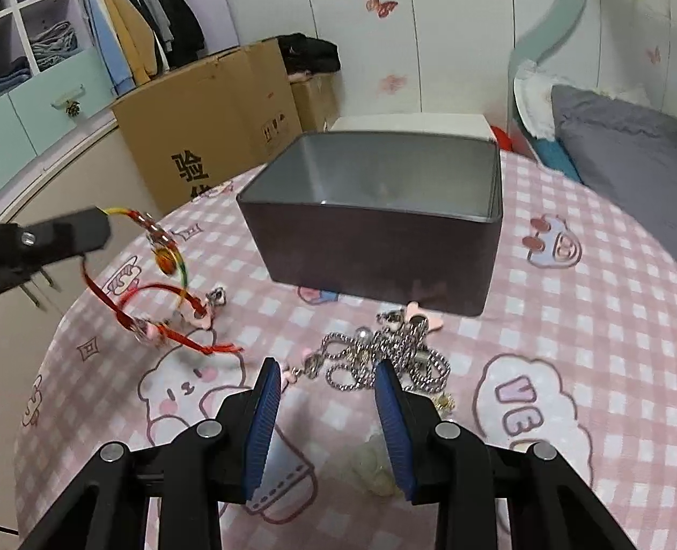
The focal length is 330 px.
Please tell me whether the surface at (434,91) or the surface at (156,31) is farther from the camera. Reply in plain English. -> The surface at (434,91) is further away.
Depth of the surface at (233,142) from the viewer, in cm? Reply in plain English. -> That's 76.1 centimetres.
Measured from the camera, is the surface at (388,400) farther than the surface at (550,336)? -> No
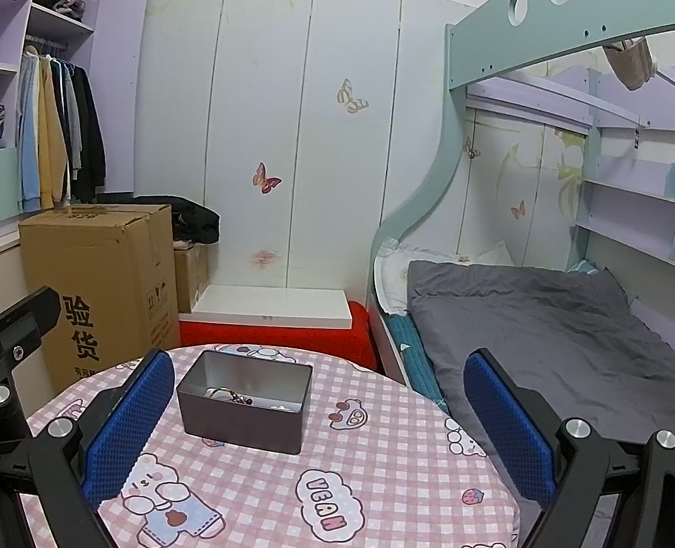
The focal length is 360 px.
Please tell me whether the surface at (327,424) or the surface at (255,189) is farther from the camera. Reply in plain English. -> The surface at (255,189) is further away.
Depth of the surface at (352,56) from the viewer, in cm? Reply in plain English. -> That's 135.6 centimetres.
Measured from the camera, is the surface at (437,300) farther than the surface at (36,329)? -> Yes
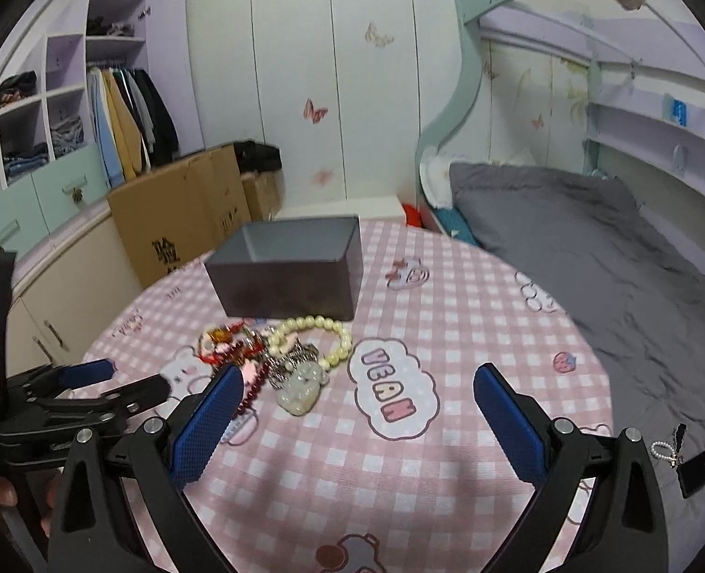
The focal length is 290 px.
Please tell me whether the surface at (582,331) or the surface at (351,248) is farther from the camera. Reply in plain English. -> The surface at (582,331) is further away.
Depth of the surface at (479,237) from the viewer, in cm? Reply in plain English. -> That's 87.2 centimetres.
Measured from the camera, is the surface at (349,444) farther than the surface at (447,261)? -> No
